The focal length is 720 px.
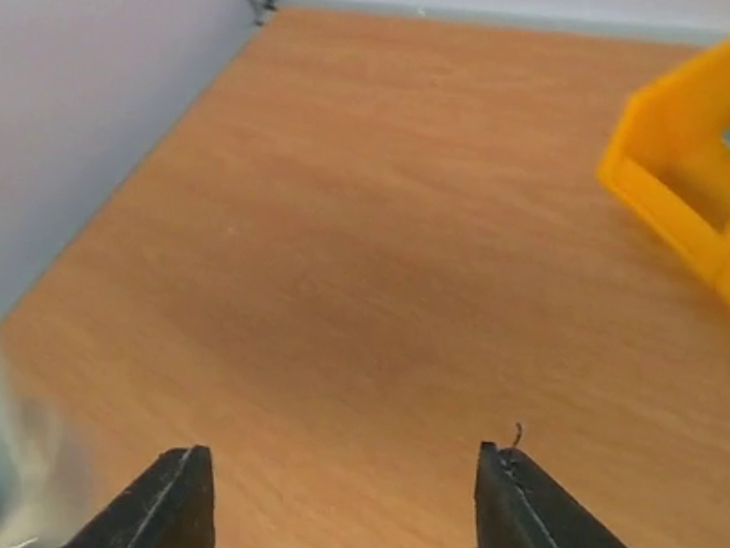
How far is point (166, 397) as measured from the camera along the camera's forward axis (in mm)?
598

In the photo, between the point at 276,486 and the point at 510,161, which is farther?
the point at 510,161

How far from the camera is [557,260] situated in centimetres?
52.6

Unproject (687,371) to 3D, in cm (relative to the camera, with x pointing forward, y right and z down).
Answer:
(44.7, 19.6, 5.9)

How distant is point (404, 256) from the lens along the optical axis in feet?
1.916

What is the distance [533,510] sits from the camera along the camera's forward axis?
0.075m

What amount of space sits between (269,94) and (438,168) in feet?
0.866

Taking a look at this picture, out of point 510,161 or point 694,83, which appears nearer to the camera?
point 694,83

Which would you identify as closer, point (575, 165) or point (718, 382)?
point (718, 382)

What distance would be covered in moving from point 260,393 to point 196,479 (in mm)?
485

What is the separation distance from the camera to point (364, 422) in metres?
0.513

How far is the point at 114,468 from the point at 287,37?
52.7cm

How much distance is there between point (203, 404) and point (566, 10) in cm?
48.4

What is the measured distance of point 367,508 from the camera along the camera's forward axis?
18.76 inches

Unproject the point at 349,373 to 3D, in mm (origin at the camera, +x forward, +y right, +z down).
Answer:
(541, -12, 74)

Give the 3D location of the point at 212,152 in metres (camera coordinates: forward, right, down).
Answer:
(0.771, -0.166, -0.132)

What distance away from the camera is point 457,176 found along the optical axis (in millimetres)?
611

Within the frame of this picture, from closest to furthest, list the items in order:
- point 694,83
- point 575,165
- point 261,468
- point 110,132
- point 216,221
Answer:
point 694,83 → point 261,468 → point 575,165 → point 216,221 → point 110,132

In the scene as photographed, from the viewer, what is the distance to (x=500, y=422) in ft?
1.559

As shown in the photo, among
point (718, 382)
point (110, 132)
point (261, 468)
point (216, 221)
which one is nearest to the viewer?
point (718, 382)

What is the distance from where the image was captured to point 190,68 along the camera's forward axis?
91.3 cm

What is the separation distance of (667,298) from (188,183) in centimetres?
48.7

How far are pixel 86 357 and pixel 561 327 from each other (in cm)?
43.0
